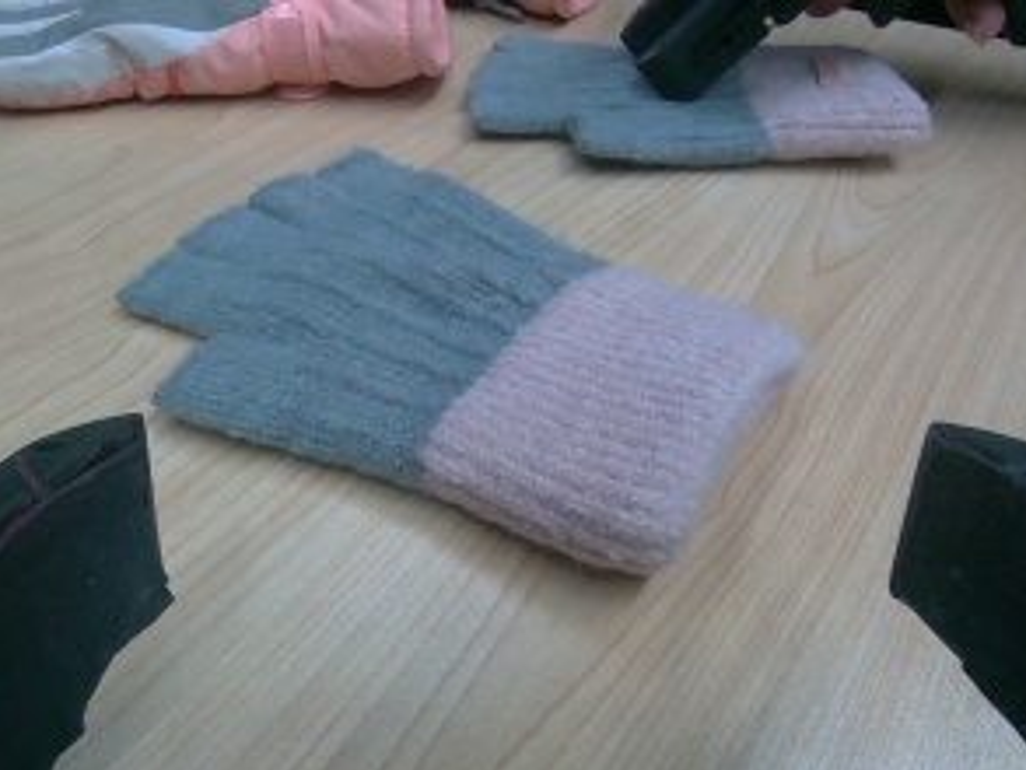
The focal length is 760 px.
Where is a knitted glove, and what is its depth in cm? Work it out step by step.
Pixel: (807, 99)
Endpoints: (470, 96), (925, 113)
Apparent span = √((925 − 470)² + (113 − 96)²) = 455 px
Actual span ≈ 15.4 cm
Distance from the camera = focal length × actual span / apparent span = 760 × 15.4 / 455 = 25.7 cm
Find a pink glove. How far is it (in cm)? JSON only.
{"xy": [96, 50], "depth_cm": 27.3}
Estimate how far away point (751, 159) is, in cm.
25.3
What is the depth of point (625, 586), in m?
0.141
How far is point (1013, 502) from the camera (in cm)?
7.2
